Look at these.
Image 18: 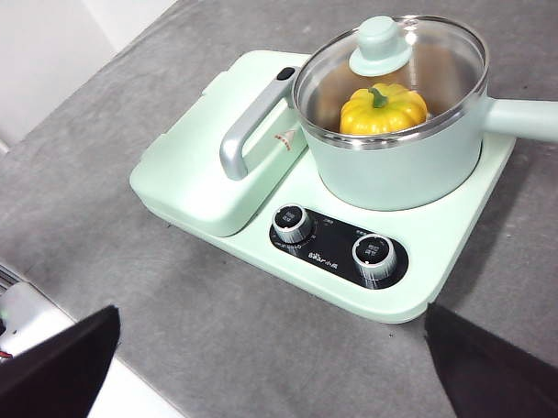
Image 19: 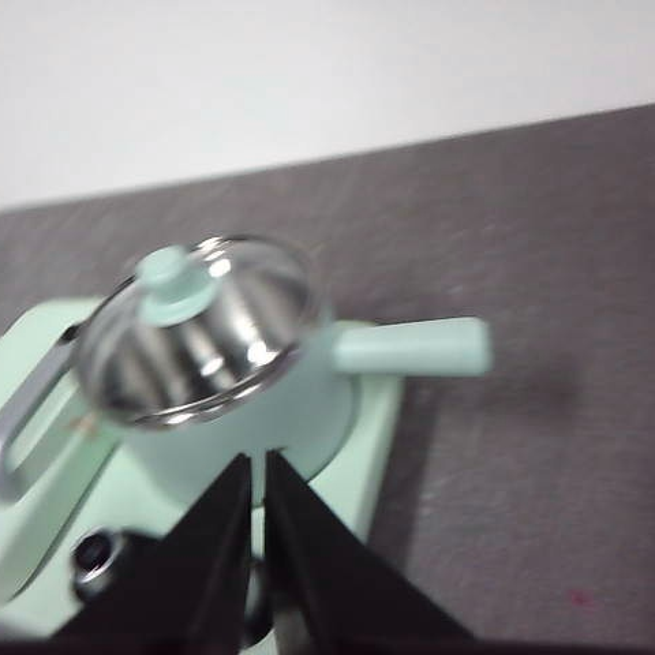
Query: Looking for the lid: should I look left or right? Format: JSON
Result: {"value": "left"}
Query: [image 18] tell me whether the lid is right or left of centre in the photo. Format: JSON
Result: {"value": "right"}
